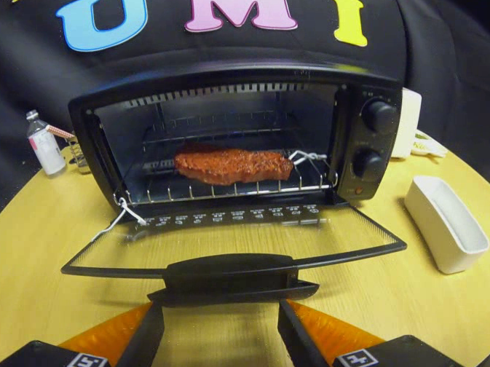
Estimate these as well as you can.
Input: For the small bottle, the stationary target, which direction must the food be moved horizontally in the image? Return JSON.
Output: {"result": "left"}
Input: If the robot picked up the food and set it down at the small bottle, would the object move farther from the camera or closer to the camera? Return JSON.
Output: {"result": "farther"}
